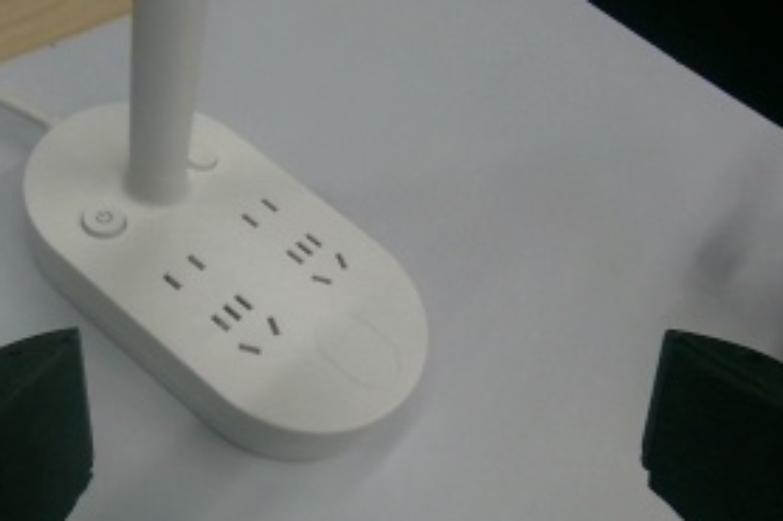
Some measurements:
Which way would you flick the power button at pixel [105, 221], left or right from the camera's view, to shrink its gap to the power strip at pixel [237, 285]? right
Would a rightward swipe starting at the power strip at pixel [237, 285], as seen by the camera, head toward the power button at pixel [105, 221]? no
To get the white tubular stem at pixel [170, 105] out of the picture by the longest sideways route, do I slide it right or left? right
